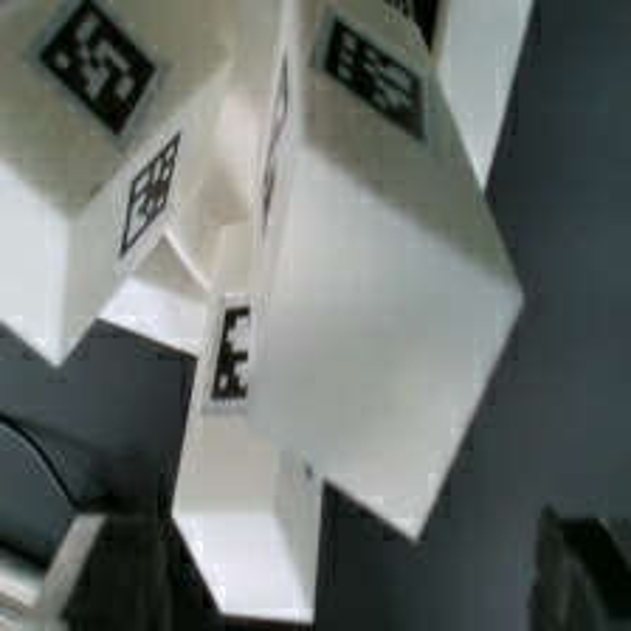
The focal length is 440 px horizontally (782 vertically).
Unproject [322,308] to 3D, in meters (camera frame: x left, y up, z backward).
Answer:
(0.000, 0.000, -0.072)

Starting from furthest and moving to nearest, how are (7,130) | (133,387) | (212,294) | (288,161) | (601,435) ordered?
(133,387) > (601,435) > (212,294) > (7,130) > (288,161)

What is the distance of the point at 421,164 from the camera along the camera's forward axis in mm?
76

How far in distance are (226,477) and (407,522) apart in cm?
6.7

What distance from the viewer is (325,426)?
80 mm

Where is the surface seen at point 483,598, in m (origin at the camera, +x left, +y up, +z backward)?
(-0.109, -0.108, -0.298)

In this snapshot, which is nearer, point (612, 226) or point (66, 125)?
point (66, 125)

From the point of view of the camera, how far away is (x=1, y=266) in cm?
10.5

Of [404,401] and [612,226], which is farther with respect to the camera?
[612,226]

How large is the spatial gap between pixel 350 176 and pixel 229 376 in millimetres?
92

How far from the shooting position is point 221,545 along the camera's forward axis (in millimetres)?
139

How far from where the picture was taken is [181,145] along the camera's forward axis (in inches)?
5.28

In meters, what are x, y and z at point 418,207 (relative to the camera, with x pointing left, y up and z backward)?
(-0.015, 0.009, -0.067)

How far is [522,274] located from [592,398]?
56 millimetres

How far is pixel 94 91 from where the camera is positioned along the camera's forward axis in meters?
0.110

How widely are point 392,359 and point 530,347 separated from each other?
0.511 ft

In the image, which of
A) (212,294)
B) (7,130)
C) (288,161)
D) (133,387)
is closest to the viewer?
(288,161)

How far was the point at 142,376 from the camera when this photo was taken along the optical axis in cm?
27.2

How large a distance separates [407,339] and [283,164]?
0.028 metres

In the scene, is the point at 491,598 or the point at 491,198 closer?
the point at 491,198

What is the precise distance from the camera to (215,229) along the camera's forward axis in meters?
0.193

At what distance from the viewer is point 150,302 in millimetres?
196

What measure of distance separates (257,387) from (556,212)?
143mm
